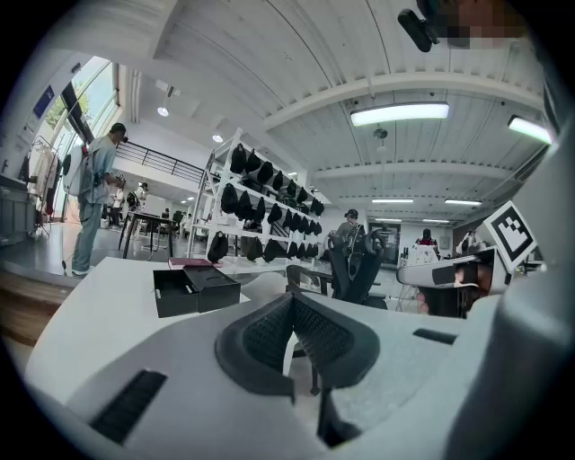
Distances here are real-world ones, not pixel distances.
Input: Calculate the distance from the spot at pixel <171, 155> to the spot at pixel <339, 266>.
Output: ~680.0 centimetres.
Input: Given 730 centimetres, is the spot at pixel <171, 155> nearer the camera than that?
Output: Yes.
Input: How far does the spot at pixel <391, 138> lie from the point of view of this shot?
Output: ~174.3 centimetres.
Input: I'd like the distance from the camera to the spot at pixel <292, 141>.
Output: ~236.3 centimetres.
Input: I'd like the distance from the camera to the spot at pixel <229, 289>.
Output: ~38.4 centimetres.
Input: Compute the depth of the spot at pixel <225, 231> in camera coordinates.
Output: ~108.8 centimetres.
